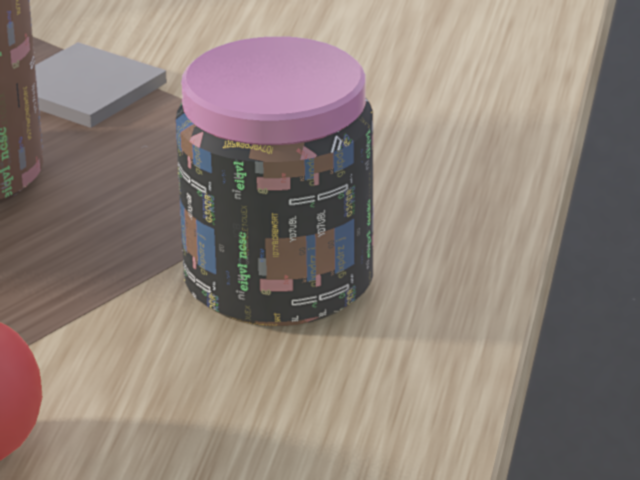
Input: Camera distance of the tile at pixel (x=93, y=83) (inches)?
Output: 47
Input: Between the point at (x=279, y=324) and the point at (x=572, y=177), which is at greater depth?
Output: point at (x=572, y=177)
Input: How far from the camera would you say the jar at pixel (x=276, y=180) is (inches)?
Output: 38
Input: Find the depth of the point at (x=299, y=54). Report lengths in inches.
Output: 40
